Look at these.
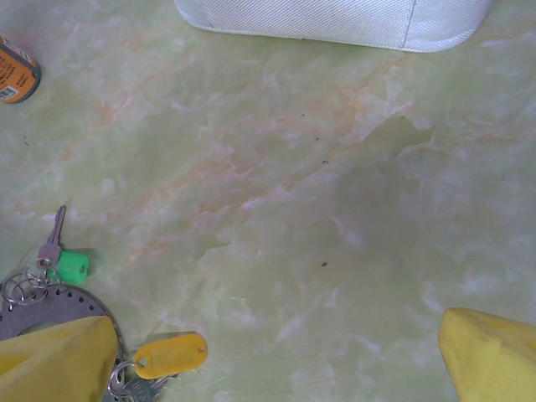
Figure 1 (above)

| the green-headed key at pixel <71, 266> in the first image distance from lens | 0.25 m |
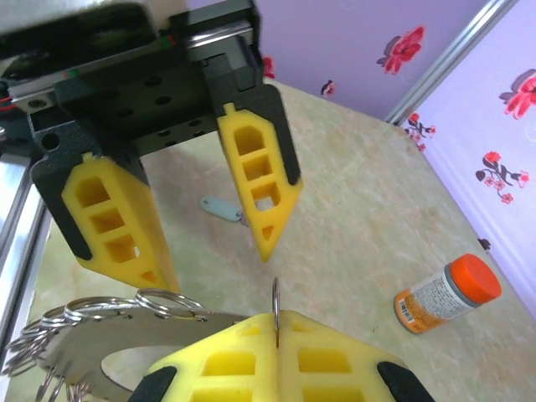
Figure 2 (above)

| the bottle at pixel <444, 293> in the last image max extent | 0.12 m |
